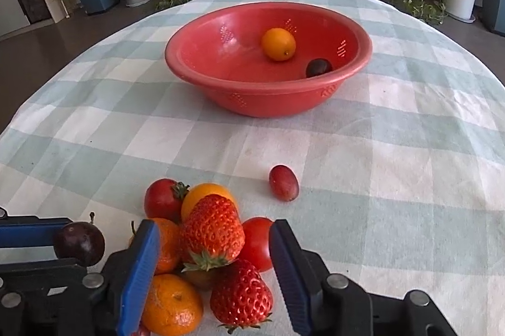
The span of the large strawberry at (212, 231) from edge to edge is 3.1 centimetres.
The camera's distance to the red bowl comes out to 31.8 centimetres.
